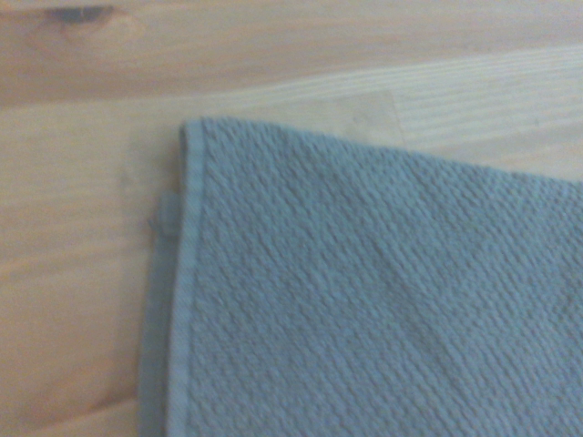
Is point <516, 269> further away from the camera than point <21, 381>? Yes
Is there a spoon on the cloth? No, there's no spoon.
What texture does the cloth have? It has a woven texture of small raised diagonal ridges.
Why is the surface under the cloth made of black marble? It isn't; it's light-coloured wood.
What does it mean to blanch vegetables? Boil them briefly, then cool them in ice water.
